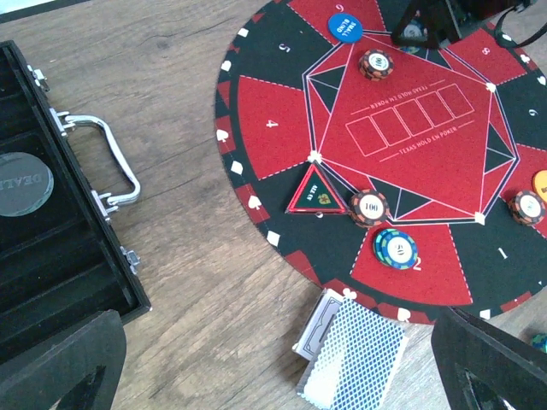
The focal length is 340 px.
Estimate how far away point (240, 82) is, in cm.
39.1
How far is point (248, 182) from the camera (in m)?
0.352
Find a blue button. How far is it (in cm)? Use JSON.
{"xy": [346, 29], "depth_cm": 44.4}
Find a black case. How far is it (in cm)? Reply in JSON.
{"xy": [67, 271], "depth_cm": 28.7}
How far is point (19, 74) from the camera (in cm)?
31.3
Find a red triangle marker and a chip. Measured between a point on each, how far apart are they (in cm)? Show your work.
Red triangle marker: at (316, 196), depth ≈ 35.5 cm
Chip: at (369, 208), depth ≈ 35.1 cm
Difference across the image ≈ 5.7 cm
Depth difference = 35.5 − 35.1 = 0.4 cm
Distance = √(difference across the image² + depth difference²) = √(5.7² + 0.4²) = 5.7 cm
